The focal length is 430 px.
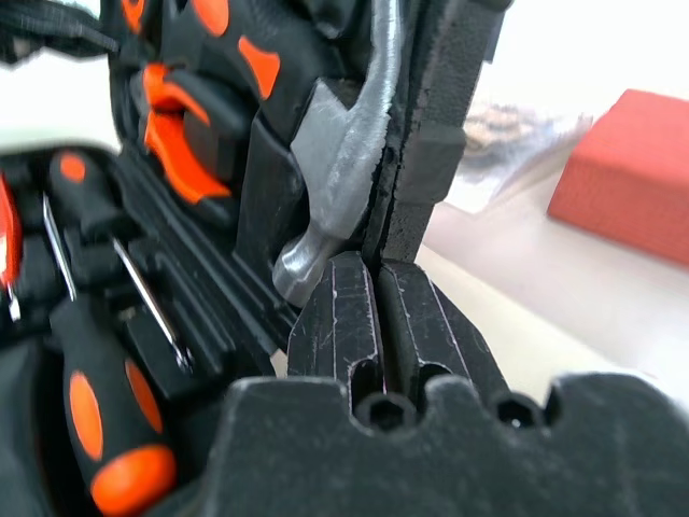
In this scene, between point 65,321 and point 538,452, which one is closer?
point 538,452

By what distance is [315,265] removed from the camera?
0.366ft

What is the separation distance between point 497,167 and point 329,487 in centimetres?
35.0

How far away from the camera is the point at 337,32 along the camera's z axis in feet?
0.32

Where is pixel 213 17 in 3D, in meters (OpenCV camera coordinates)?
(-0.039, -0.074, 0.130)

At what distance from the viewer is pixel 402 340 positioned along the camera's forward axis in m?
0.07

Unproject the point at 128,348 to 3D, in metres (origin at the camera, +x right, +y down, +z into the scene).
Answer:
(-0.074, 0.032, 0.147)

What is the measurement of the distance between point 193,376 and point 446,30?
124 millimetres

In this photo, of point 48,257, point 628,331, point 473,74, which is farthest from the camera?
point 628,331

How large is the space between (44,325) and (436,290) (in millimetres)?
148

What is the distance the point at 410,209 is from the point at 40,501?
0.12 metres

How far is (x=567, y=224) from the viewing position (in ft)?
0.93

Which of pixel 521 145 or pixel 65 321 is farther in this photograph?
pixel 521 145

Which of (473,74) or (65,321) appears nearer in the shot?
(473,74)

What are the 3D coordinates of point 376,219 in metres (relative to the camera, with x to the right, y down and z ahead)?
(0.008, -0.008, 0.095)

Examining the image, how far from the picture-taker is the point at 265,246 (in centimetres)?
13.1

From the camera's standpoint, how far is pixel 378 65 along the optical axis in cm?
8.4

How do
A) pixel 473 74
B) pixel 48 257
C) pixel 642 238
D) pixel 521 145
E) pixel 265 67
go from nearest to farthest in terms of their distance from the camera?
1. pixel 473 74
2. pixel 265 67
3. pixel 48 257
4. pixel 642 238
5. pixel 521 145

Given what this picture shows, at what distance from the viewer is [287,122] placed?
0.11 metres

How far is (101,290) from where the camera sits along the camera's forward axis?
167 millimetres

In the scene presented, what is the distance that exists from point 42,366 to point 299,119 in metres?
0.11

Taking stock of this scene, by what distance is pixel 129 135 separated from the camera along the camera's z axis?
229mm

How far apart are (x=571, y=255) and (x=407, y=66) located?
23.0 cm
